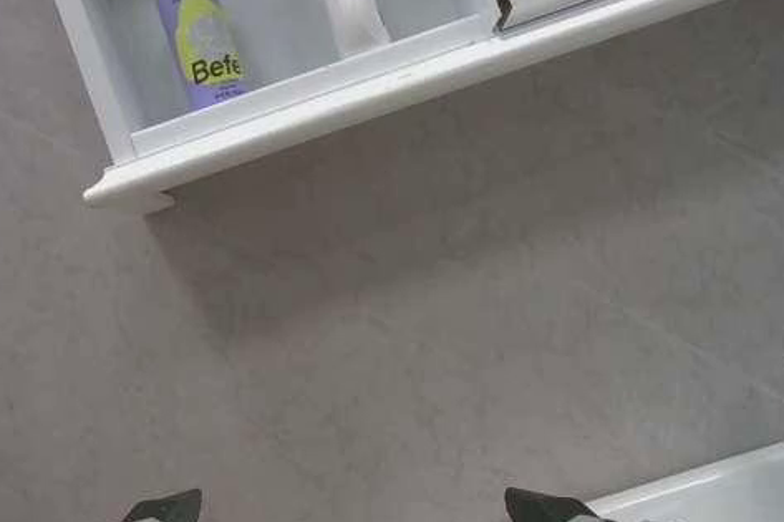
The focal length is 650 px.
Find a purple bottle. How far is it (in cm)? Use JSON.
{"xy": [194, 30], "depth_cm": 33.3}
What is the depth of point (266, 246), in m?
0.407
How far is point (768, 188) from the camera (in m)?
0.403
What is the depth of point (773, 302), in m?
0.414
